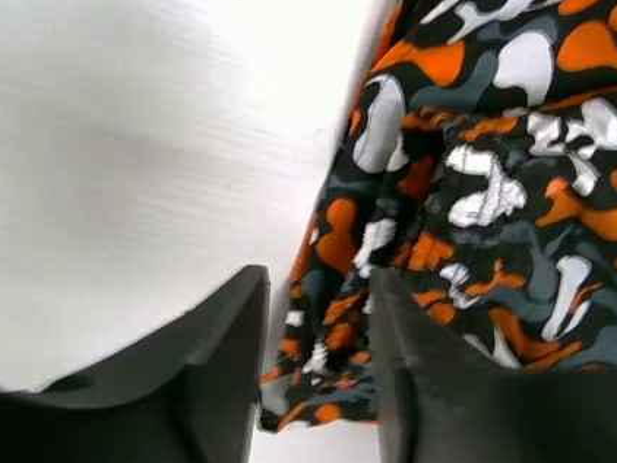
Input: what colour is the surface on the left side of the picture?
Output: white or light grey
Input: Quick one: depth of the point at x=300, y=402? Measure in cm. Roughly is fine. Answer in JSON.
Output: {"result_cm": 32}
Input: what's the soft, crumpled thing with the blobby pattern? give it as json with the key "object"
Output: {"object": "patterned cloth"}
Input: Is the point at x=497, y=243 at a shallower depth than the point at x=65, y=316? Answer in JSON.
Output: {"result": true}
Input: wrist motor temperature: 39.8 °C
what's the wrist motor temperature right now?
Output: 39.8 °C
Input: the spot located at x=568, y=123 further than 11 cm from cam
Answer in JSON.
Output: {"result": true}
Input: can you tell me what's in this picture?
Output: a dark gripper is over a rumpled piece of fabric with an orange, white, grey and black pattern, lying on a pale surface.
